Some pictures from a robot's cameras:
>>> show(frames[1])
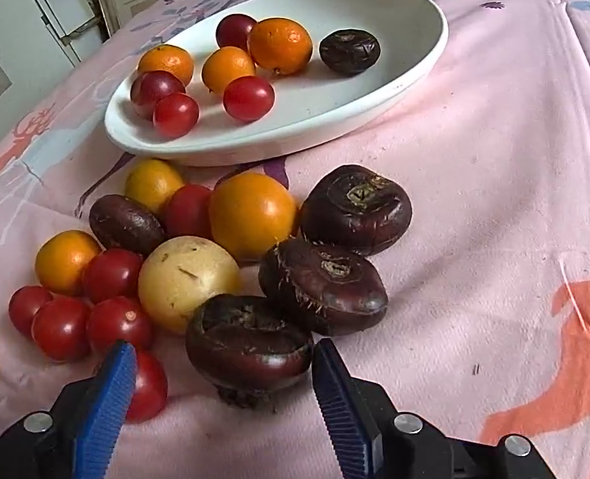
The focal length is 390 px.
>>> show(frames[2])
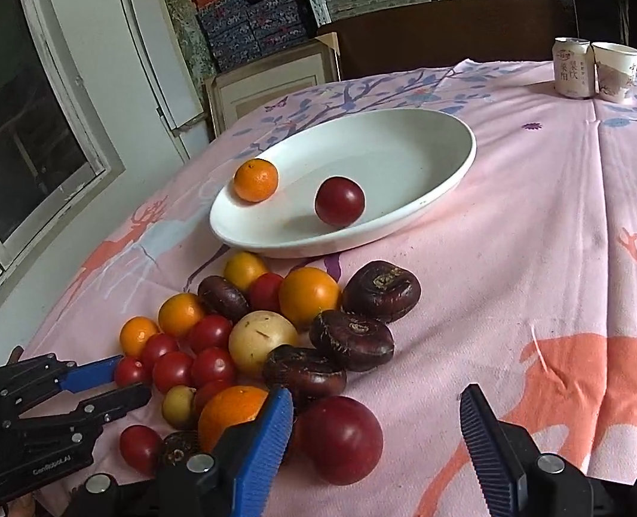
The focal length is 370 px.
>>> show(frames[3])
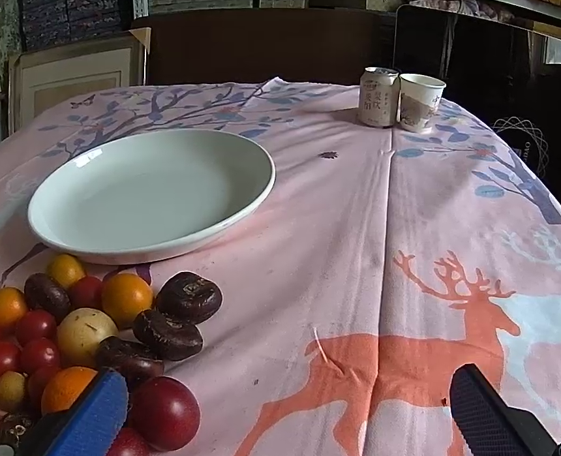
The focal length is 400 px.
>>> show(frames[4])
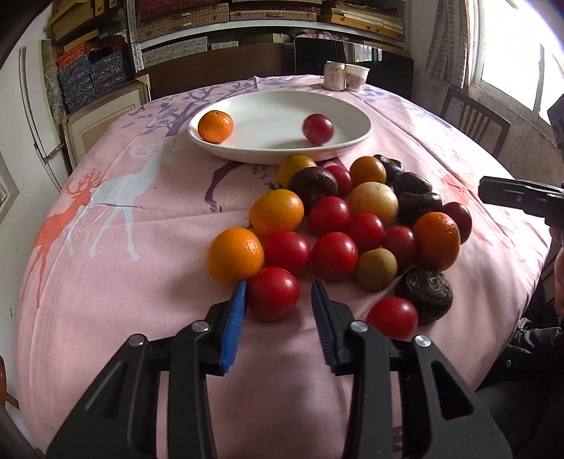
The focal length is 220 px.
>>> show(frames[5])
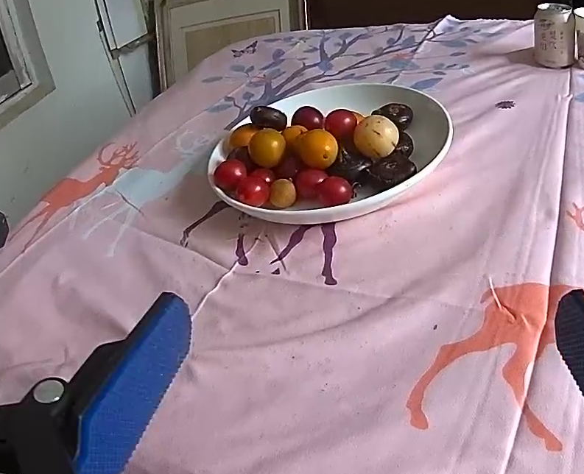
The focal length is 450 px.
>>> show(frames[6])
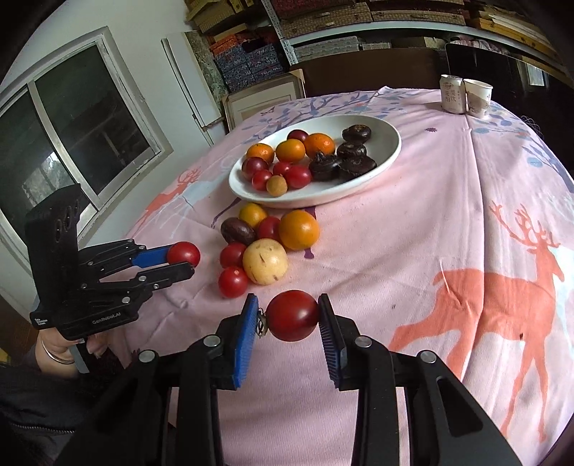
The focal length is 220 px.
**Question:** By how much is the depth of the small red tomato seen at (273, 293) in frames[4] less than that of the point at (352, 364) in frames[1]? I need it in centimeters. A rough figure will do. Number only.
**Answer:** 2

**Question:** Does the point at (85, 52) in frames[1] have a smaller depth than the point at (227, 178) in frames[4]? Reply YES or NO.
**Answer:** NO.

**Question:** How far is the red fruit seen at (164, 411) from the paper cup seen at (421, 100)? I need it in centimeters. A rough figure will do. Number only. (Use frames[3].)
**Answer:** 56

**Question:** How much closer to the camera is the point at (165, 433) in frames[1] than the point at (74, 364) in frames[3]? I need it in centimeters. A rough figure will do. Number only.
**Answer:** 10

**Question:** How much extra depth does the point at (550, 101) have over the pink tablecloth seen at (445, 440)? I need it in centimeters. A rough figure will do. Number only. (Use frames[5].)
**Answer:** 26

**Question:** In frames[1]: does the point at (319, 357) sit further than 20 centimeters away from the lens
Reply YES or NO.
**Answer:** NO.

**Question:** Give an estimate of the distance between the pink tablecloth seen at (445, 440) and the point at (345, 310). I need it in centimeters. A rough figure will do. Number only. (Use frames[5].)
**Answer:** 13

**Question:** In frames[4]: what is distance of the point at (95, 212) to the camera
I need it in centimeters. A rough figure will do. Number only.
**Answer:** 19

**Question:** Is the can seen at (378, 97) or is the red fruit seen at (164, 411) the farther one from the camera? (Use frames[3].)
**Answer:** can

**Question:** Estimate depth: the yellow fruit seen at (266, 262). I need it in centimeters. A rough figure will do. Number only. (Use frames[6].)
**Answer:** 19

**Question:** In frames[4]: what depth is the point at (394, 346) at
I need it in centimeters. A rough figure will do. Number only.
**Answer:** 7

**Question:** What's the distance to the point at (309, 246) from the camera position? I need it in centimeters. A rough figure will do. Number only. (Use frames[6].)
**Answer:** 21

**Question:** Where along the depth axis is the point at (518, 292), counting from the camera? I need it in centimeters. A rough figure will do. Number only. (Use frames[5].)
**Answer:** 29

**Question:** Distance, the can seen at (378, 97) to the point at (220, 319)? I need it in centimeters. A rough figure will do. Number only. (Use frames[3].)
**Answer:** 46

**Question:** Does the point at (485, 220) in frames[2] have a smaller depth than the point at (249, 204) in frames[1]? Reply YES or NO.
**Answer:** NO.

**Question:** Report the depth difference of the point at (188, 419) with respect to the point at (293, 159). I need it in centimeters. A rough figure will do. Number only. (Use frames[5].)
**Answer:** -17

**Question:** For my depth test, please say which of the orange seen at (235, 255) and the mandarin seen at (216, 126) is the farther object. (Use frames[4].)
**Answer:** mandarin

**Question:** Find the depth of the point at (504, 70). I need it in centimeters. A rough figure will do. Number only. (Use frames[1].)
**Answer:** 23

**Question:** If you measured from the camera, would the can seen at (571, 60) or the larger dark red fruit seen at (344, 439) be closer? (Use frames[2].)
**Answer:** larger dark red fruit

